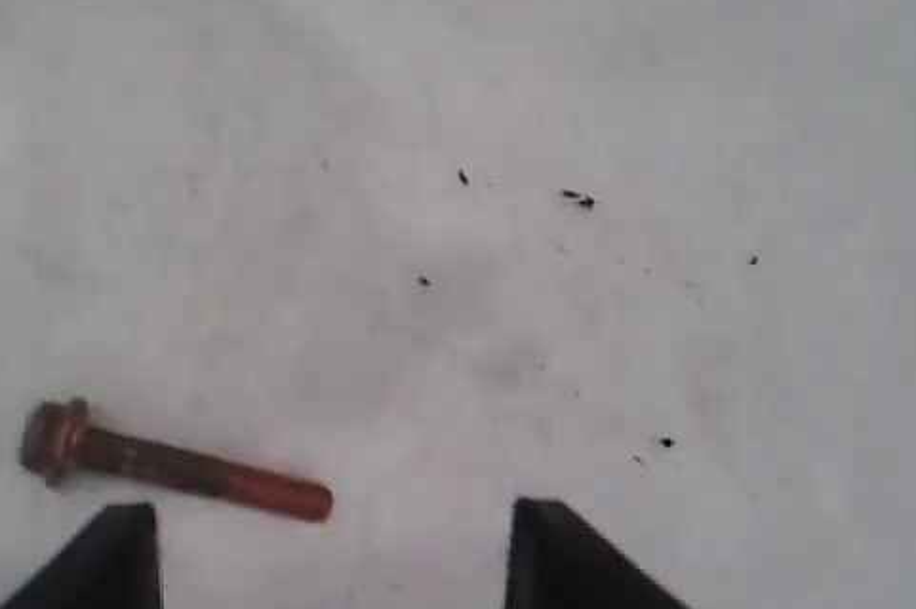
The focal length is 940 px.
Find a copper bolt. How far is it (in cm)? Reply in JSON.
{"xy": [174, 463], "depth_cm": 22.2}
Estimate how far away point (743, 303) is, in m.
0.304
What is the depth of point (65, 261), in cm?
22.5
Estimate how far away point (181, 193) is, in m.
0.238
